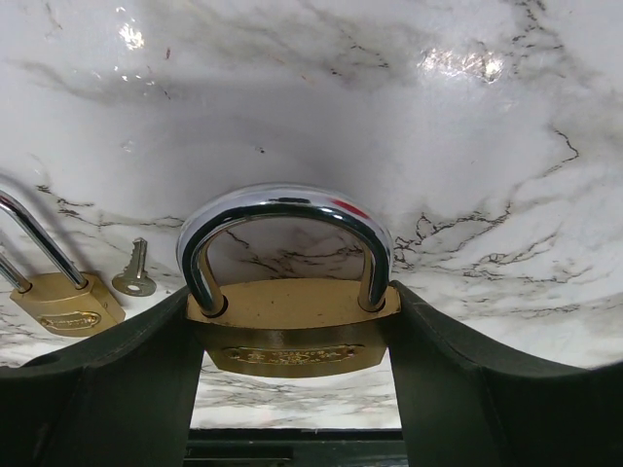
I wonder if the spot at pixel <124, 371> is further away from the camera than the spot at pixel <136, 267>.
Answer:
no
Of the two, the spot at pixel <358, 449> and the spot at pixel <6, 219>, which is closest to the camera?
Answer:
the spot at pixel <6, 219>
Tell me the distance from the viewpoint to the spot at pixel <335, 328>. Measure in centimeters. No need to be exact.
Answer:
11 cm
